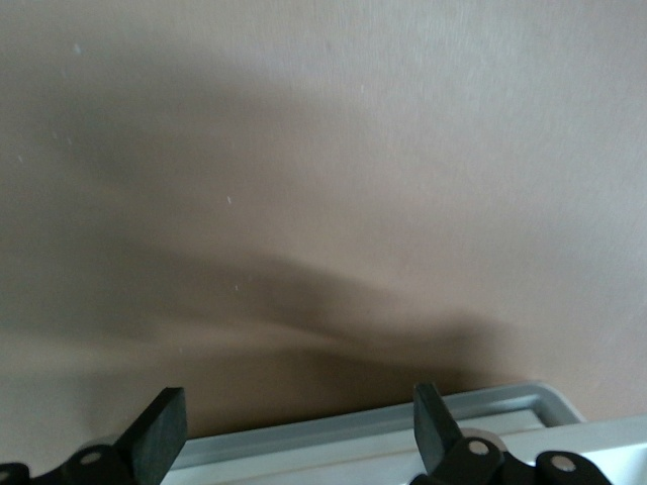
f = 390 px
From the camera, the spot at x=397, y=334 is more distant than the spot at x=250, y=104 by 0.06 m.
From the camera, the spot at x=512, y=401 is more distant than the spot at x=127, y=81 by 0.07 m.
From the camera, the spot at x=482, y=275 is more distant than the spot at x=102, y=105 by 0.05 m.
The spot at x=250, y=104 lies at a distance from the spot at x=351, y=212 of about 0.06 m.
